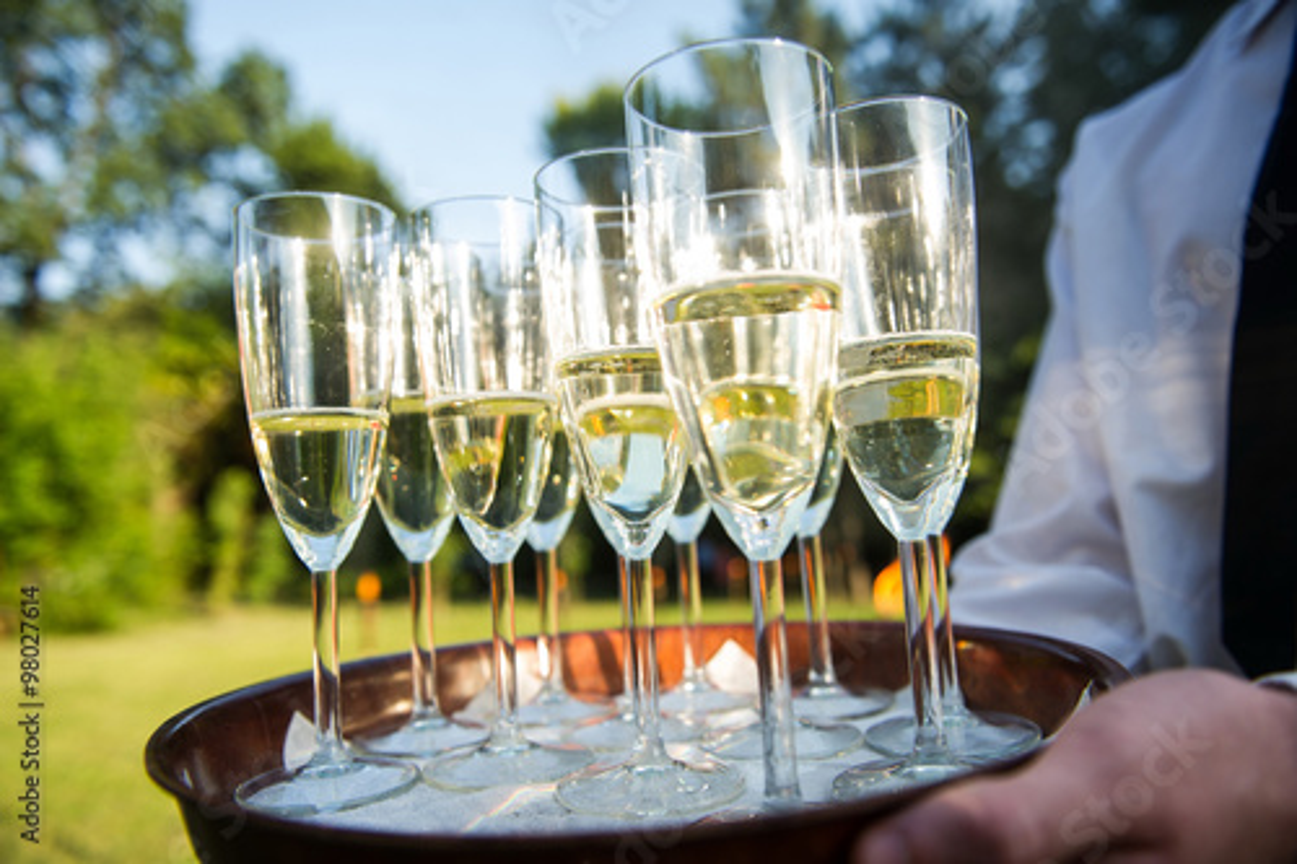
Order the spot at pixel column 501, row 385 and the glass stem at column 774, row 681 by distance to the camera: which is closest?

It looks like the glass stem at column 774, row 681 is nearer.

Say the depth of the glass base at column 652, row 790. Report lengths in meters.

Estimated at 0.390 m.

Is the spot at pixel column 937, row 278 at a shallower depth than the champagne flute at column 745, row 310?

no

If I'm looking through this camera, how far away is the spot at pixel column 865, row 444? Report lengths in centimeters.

I'd estimate 41.6 cm.

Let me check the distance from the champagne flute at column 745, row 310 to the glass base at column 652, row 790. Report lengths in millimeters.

Approximately 152 mm.

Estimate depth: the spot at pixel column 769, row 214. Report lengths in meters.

The camera is 0.375 m from the spot at pixel column 769, row 214.

